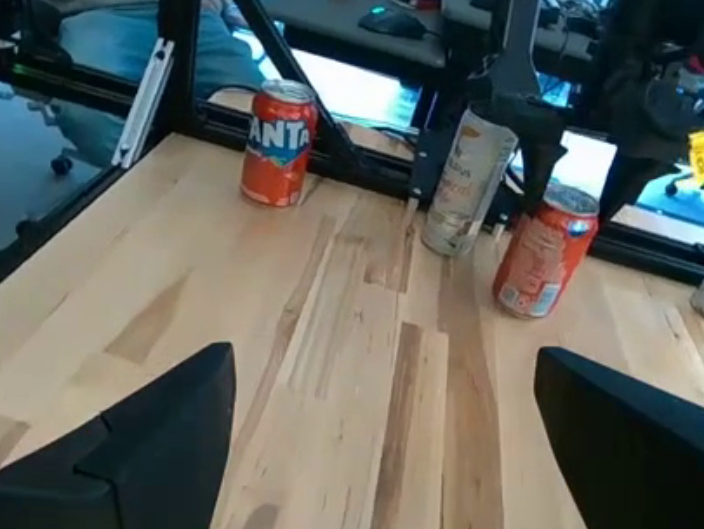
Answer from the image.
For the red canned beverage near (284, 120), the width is 6.3 cm.
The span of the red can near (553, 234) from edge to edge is 6.2 cm.
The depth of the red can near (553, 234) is 49.3 cm.
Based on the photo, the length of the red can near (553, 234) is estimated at 12.8 cm.
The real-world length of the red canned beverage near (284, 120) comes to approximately 12.6 cm.
